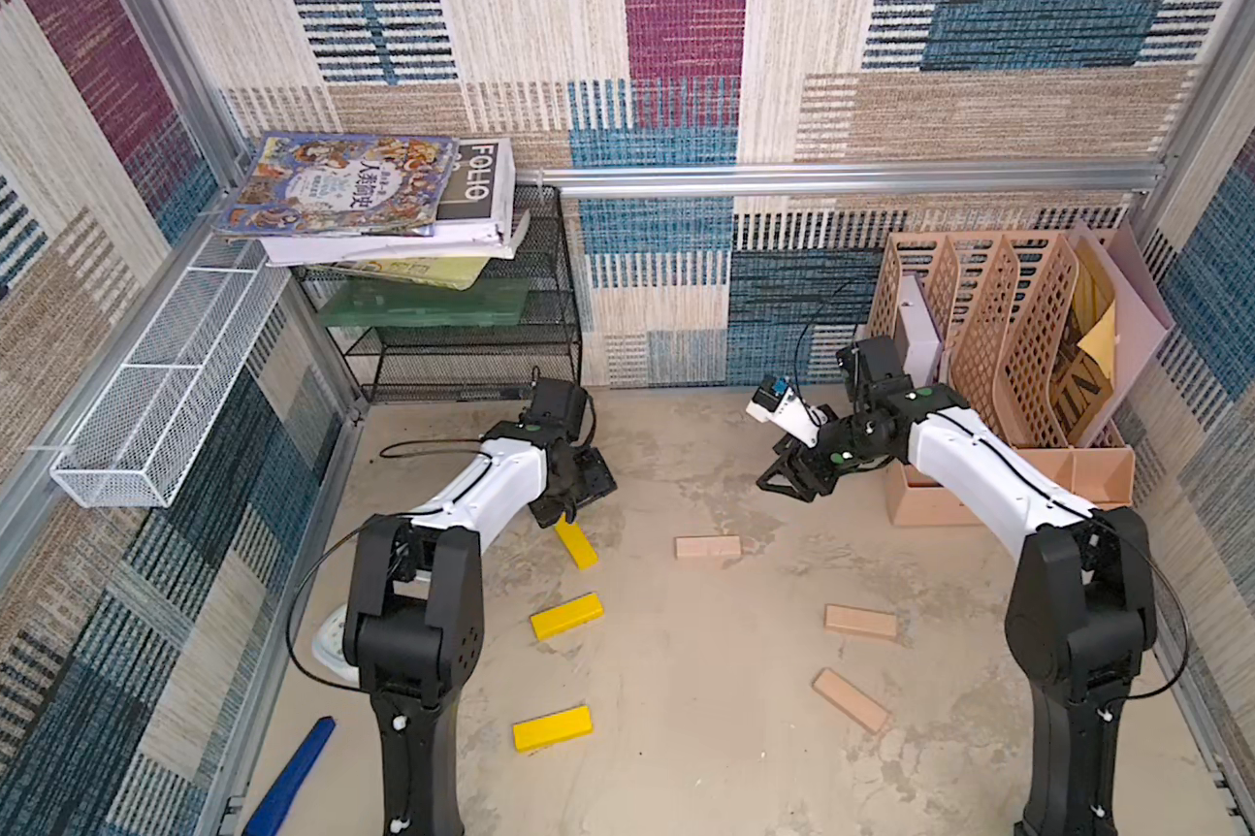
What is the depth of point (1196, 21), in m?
0.84
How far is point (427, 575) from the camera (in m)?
0.60
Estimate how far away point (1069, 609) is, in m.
0.55
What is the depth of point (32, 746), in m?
0.65
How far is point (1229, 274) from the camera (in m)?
0.88
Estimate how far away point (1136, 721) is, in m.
0.90
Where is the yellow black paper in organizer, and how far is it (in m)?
(1082, 375), 1.008 m
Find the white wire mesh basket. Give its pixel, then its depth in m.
(138, 434), 0.725 m
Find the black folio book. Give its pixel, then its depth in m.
(477, 219), 0.815 m
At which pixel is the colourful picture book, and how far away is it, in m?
(306, 184), 0.828 m
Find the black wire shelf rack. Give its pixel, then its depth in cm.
(402, 330), 116.2 cm
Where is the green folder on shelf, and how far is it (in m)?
(346, 302), 1.014 m
